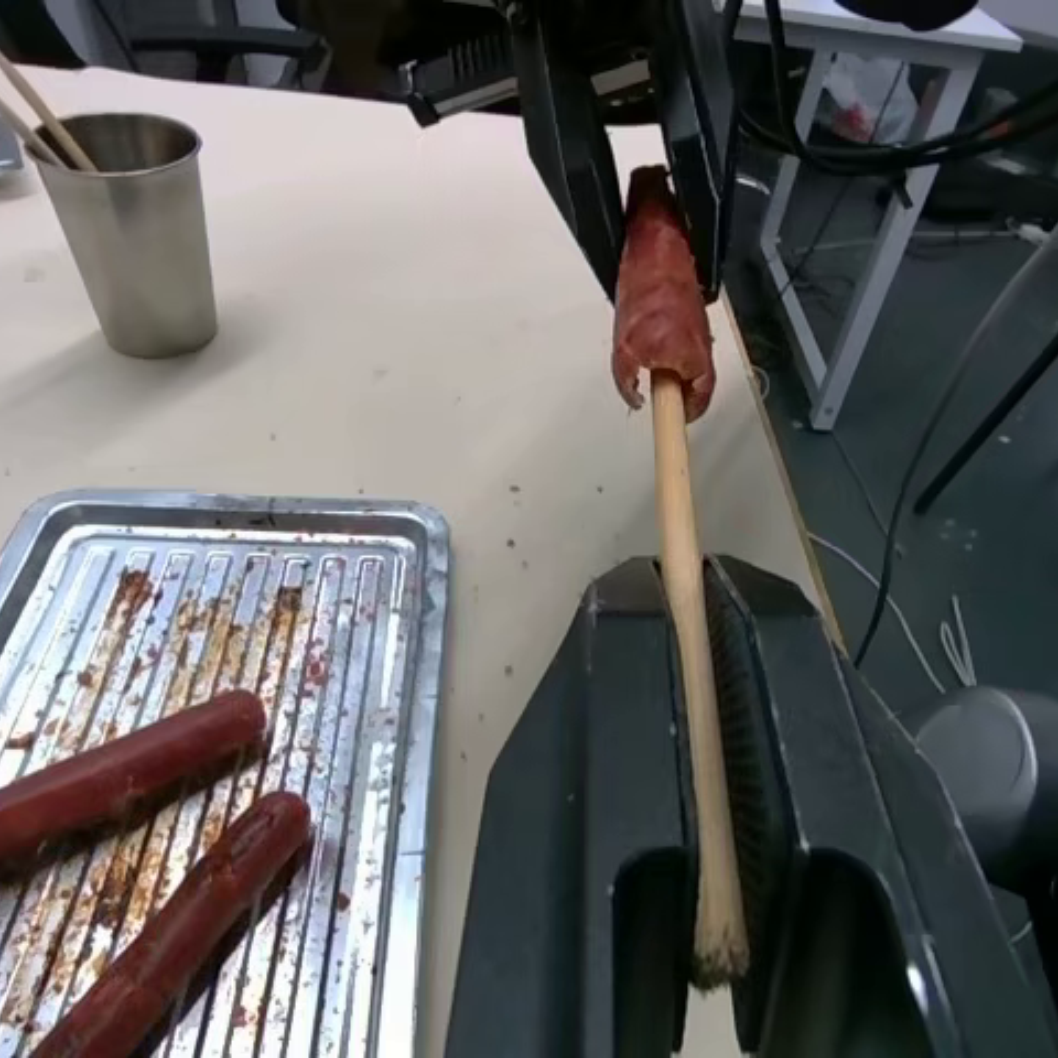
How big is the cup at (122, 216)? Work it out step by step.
Actual size ≈ 9.9 cm
Edges: (112, 116), (136, 355)
Size in the image = √((136 - 112)² + (355 - 116)²) = 240 px
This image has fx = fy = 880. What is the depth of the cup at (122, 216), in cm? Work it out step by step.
Depth = focal length × actual size / size in the image = 880 × 9.9 / 240 = 36.3 cm
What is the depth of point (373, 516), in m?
0.308
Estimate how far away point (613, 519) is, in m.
0.344
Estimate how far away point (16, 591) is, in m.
0.273
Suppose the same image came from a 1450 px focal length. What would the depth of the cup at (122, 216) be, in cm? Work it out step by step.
Depth = focal length × actual size / size in the image = 1450 × 9.9 / 240 = 59.8 cm
